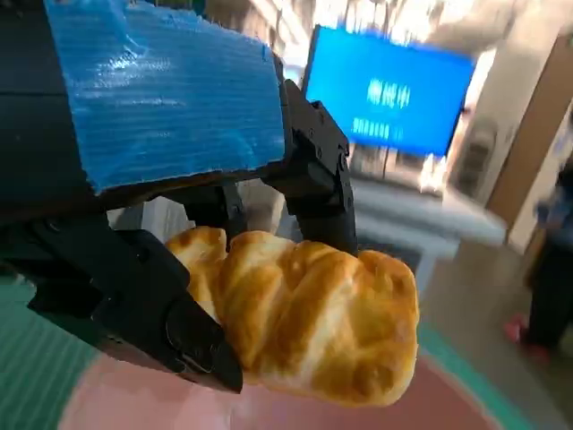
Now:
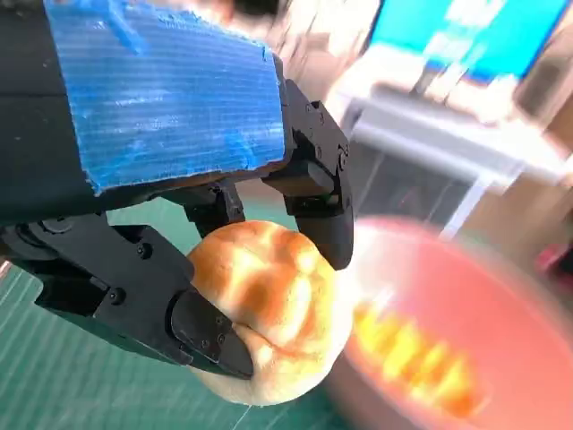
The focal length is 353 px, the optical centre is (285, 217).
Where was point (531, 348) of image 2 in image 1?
out of view
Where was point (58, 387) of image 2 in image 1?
out of view
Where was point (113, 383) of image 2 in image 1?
out of view
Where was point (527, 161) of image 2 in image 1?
[468, 225]
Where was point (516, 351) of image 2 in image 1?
out of view
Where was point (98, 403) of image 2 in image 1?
out of view
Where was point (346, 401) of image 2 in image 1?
out of view
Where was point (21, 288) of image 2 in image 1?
out of view
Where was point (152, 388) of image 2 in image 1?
out of view
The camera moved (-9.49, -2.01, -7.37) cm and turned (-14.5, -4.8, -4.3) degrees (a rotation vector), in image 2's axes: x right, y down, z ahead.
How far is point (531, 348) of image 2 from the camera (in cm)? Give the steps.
Same point in image 1: out of view, so can't triangulate
Estimated depth ~ 27.6 cm
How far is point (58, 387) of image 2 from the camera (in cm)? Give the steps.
Same point in image 1: out of view, so can't triangulate
Estimated depth ~ 21.9 cm
